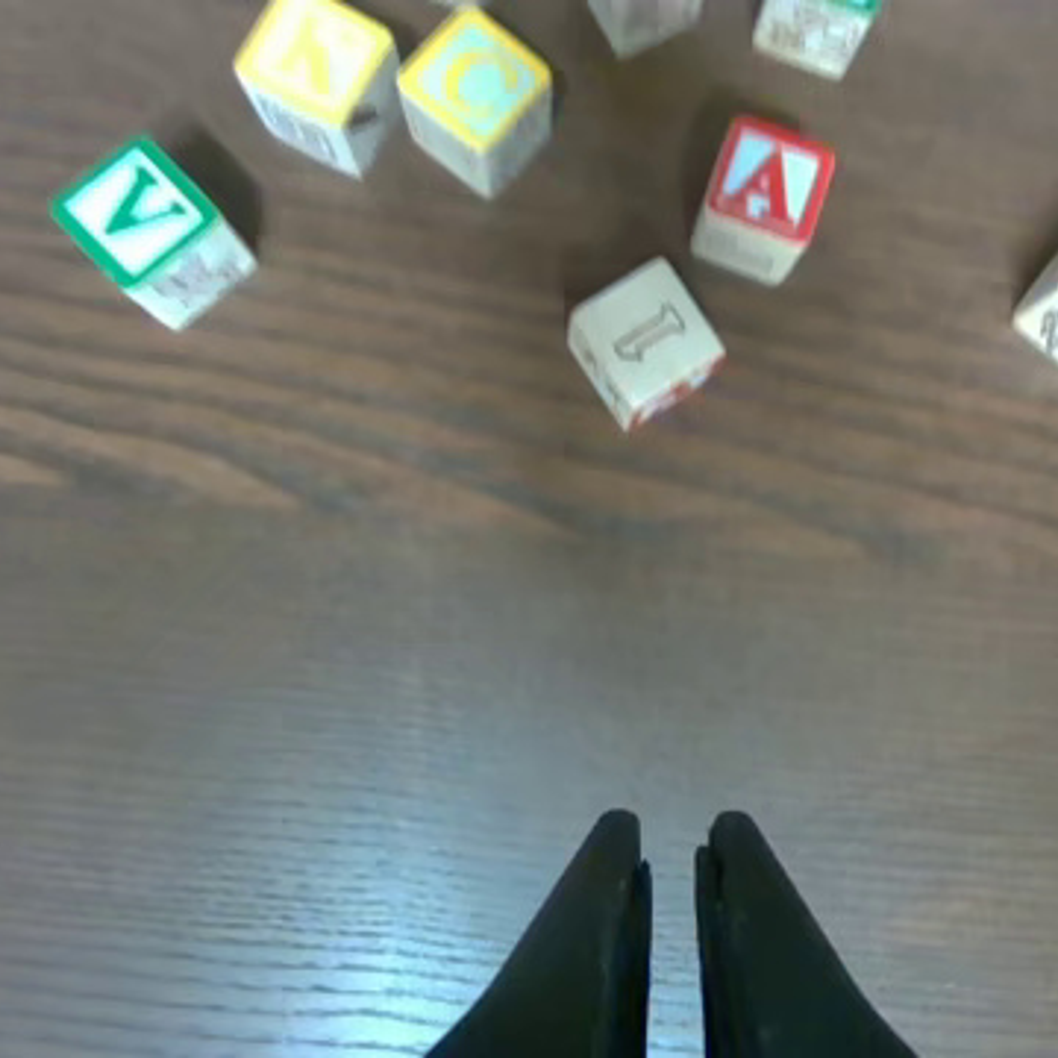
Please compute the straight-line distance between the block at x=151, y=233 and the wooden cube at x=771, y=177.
0.156 meters

